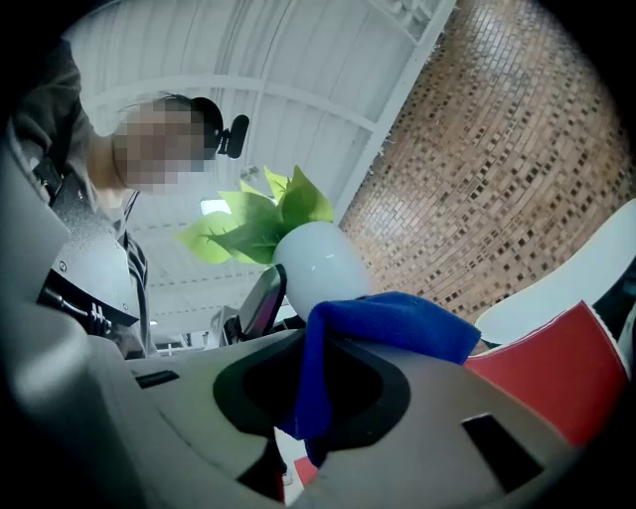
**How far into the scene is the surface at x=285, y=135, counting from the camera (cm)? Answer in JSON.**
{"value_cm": 153.6}

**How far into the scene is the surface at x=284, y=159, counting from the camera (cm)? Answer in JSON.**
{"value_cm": 177.2}

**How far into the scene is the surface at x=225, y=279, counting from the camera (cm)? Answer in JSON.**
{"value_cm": 321.0}

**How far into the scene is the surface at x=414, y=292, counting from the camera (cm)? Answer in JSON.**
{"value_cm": 139.7}

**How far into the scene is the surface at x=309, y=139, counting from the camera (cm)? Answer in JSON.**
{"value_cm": 167.0}

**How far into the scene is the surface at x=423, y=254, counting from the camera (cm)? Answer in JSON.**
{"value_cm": 129.7}

